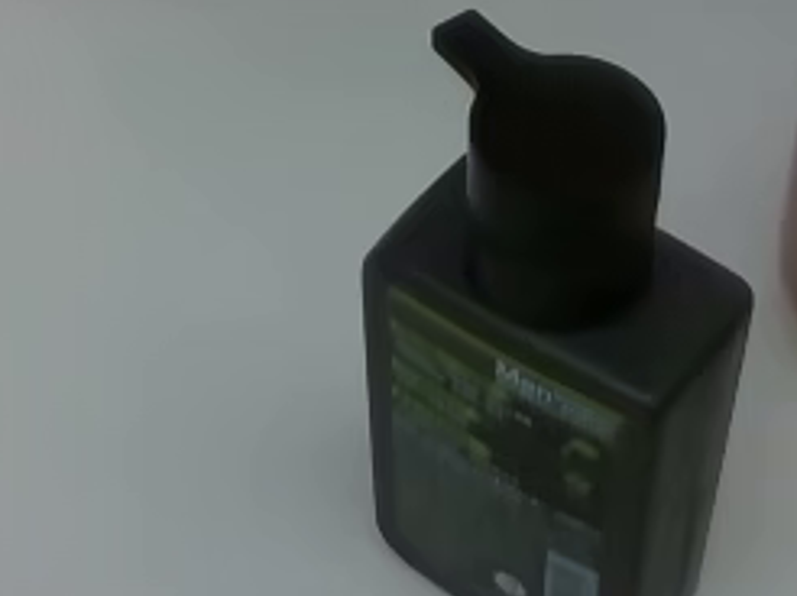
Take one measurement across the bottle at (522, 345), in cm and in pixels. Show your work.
True size ~ 6.5 cm
Opposite edges: (368, 315), (733, 388)
Size in the image = sqrt((733 - 368)**2 + (388 - 315)**2) = 372 px
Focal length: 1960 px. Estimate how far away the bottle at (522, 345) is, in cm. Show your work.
Depth = focal length * true size / size in the image = 1960 * 6.5 / 372 = 34.2 cm
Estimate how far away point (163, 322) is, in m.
0.463
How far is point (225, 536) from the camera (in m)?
0.427
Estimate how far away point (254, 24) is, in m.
0.526
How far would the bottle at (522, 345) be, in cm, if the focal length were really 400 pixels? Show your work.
Depth = focal length * true size / size in the image = 400 * 6.5 / 372 = 7.0 cm
